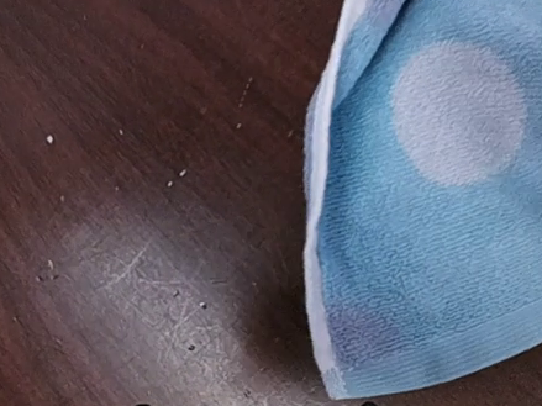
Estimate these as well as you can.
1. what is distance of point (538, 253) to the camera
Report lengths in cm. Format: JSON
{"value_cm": 12.1}
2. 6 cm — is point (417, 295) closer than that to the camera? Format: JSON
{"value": false}
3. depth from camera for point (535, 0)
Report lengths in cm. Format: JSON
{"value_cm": 10.7}
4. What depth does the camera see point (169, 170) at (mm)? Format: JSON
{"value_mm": 140}
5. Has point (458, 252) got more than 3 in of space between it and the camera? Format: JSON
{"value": true}
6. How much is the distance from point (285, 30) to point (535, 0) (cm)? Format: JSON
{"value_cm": 8.7}
